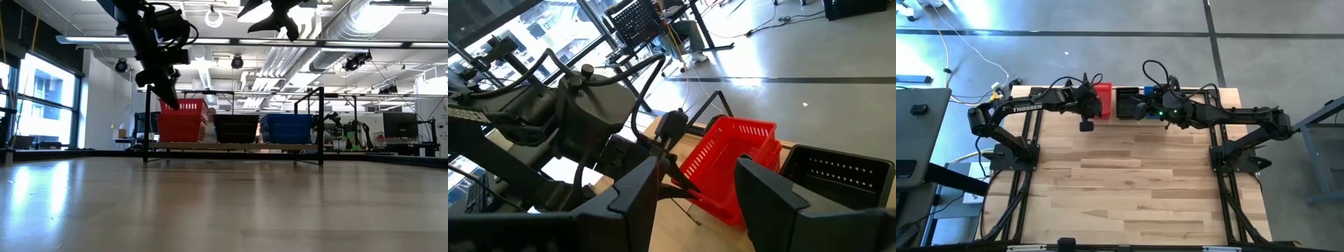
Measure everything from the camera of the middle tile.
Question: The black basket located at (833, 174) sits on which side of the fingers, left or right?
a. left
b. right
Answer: b

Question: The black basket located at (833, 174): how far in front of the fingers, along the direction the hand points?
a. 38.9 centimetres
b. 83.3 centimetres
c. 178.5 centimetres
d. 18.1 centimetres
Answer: d

